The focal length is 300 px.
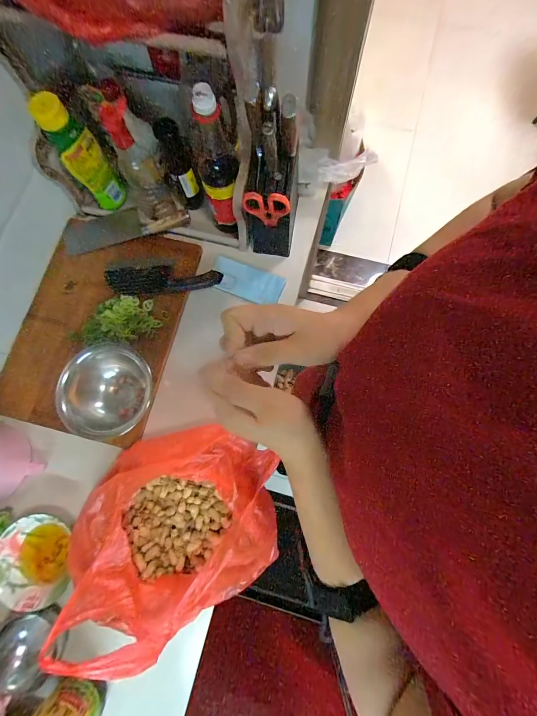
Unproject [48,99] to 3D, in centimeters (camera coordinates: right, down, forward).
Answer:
(-37.7, -44.3, 52.1)

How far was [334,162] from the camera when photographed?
0.645m

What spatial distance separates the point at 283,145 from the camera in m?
0.477

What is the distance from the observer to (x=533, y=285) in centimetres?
23.7

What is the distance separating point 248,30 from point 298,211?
34.2 centimetres

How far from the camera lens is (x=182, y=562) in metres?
0.516

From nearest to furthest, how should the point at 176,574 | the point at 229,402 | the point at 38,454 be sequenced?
the point at 229,402
the point at 176,574
the point at 38,454

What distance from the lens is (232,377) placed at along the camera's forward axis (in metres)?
0.256

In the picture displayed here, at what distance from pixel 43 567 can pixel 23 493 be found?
0.467 ft

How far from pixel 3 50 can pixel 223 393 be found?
712 mm

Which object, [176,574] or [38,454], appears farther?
[38,454]

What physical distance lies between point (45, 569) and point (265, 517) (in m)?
0.429

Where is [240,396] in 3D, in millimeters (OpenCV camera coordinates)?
(-23, 32, 255)

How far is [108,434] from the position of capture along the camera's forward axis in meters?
0.543

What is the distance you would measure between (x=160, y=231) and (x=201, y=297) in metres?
0.178

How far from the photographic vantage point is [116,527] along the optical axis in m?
0.464

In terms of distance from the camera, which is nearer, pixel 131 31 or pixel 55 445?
pixel 131 31

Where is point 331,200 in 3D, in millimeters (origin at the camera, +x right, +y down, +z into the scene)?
(273, -685, 1325)

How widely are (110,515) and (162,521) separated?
93 mm

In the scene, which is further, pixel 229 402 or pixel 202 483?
pixel 202 483

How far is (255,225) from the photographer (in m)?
0.620

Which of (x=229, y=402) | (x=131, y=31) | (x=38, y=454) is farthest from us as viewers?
(x=38, y=454)

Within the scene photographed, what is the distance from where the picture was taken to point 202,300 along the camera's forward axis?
64.9 cm
